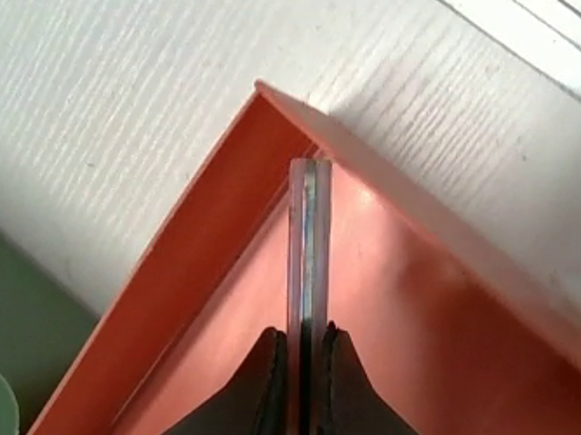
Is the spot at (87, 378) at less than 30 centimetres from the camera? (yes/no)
Yes.
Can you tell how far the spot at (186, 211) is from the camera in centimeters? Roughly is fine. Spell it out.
Seventeen centimetres.
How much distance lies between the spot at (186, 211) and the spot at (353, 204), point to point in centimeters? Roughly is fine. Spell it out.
Six centimetres.
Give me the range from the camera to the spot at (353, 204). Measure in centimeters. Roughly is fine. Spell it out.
Twenty-one centimetres.
